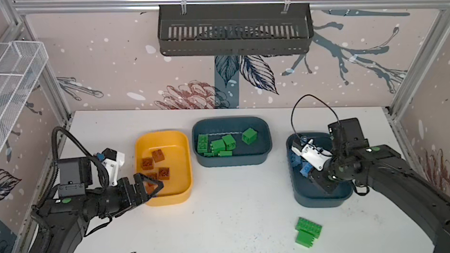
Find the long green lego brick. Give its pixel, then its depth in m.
(203, 139), 1.144 m
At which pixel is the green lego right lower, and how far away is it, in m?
(304, 238), 0.926 m
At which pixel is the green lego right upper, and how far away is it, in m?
(308, 226), 0.942 m
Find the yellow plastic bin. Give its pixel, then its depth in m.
(165, 155), 1.116 m
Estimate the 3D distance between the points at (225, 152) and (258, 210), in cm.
21.5
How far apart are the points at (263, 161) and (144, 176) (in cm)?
45.3
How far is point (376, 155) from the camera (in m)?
0.65
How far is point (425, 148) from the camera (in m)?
1.12
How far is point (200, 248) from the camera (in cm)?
91.4
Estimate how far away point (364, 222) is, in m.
0.96
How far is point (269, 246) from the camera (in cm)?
92.4
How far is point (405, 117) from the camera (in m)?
1.27
